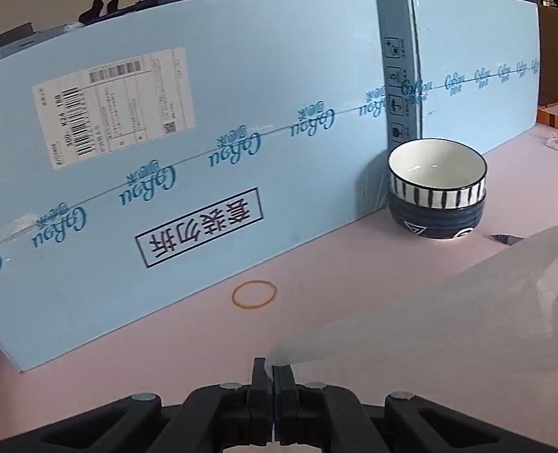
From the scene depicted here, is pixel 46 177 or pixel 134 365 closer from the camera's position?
pixel 46 177

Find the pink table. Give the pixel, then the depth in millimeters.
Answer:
(371, 267), 403 millimeters

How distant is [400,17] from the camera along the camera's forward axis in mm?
428

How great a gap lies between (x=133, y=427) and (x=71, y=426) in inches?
0.55

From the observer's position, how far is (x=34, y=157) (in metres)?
0.275

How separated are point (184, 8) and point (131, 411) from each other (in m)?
0.312

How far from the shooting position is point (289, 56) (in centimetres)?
35.6

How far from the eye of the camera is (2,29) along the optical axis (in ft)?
8.890

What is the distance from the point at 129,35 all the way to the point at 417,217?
323mm

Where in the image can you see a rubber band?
[255, 295]

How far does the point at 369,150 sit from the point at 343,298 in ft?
0.595

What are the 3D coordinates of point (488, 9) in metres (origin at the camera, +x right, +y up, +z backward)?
(0.329, 0.354, -0.501)

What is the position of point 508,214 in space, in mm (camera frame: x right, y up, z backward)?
(292, 23, -450)

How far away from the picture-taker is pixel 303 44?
1.173 ft

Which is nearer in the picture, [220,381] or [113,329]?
[220,381]

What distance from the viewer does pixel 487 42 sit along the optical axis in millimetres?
522

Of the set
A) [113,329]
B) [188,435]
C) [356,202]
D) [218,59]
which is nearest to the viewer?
[188,435]

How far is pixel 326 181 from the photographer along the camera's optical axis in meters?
0.439

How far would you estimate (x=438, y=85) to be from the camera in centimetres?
48.0
